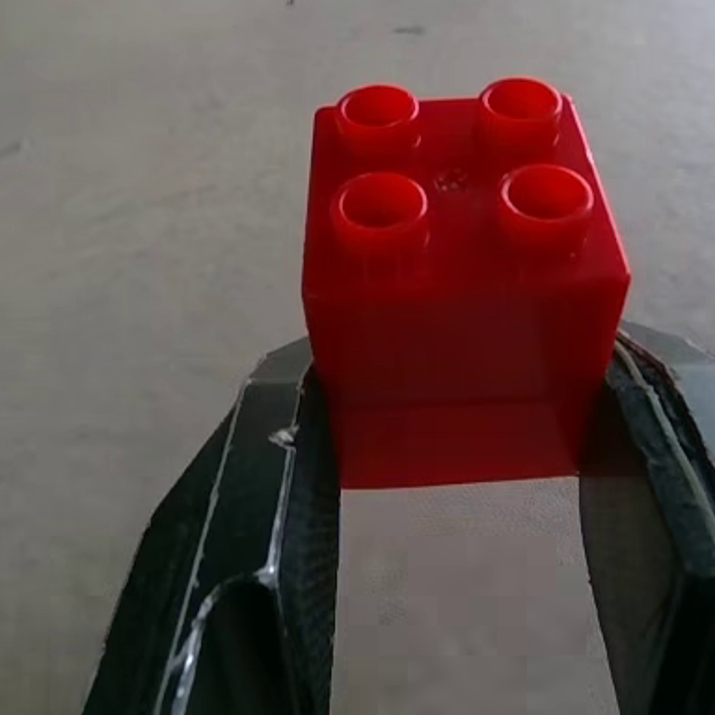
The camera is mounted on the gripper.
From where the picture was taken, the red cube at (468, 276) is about 7.3 cm away.
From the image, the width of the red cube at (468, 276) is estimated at 3.2 cm.
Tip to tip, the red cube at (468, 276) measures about 4.8 cm.
